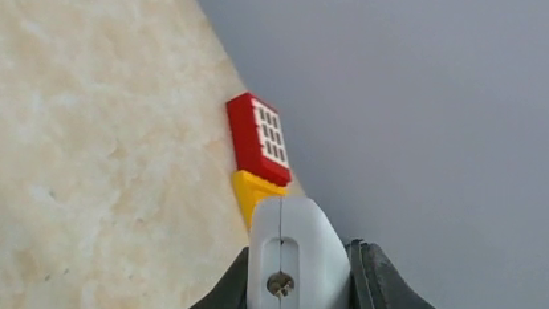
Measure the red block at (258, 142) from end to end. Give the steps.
Actual span ≈ 10.0 cm
Opposite edges: (249, 93), (266, 179)
Span in pixels = sqrt((266 - 249)^2 + (179 - 93)^2) = 88 px
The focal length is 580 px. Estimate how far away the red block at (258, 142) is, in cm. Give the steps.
Distance = focal length * actual span / span in pixels = 580 * 10.0 / 88 = 65.9 cm
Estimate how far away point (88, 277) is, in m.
0.387
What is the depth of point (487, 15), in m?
0.687
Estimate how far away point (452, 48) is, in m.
0.711
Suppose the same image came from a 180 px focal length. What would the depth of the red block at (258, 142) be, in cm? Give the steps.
Distance = focal length * actual span / span in pixels = 180 * 10.0 / 88 = 20.5 cm
